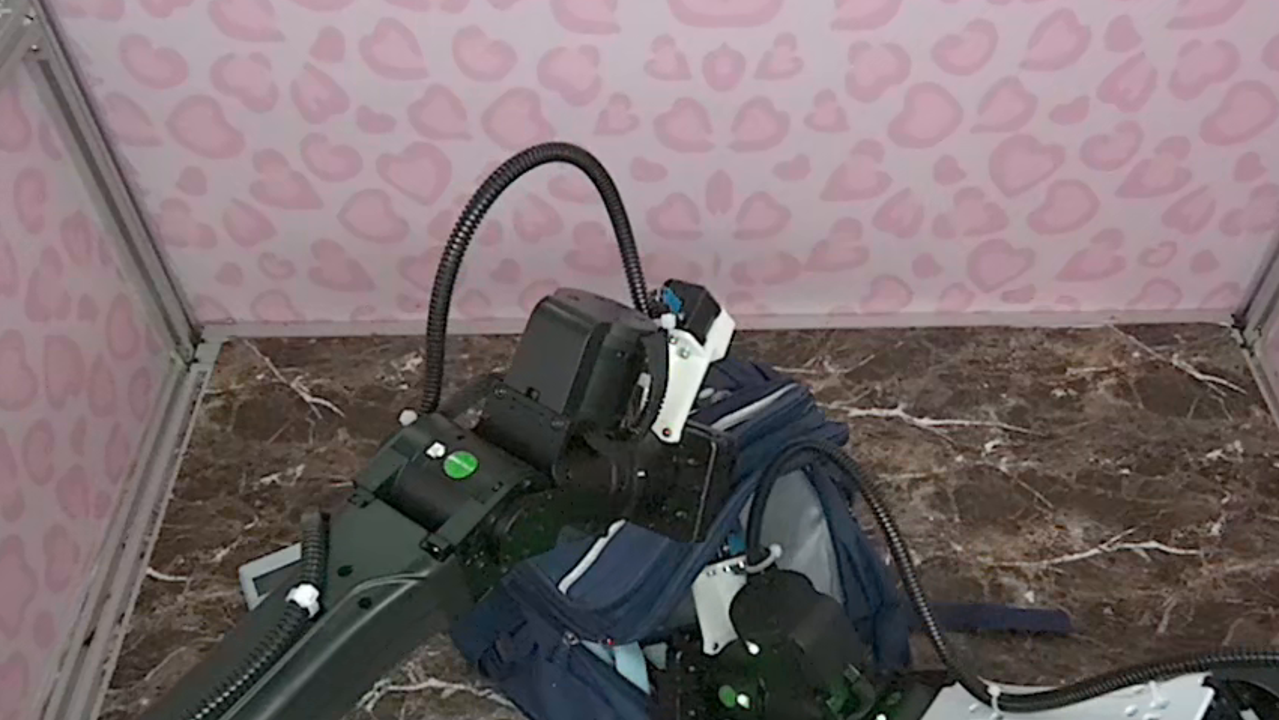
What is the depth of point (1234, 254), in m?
1.202
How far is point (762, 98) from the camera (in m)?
1.062
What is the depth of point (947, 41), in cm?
101.8
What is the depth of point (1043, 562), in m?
1.038
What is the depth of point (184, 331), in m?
1.246
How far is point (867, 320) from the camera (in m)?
1.259
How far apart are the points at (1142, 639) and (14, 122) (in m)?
1.086
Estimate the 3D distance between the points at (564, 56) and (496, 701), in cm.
57.6
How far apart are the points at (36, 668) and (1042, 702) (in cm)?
87.0
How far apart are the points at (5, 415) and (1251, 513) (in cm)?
113.0
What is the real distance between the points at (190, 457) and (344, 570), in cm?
72.4
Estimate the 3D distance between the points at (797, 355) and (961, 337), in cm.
18.5
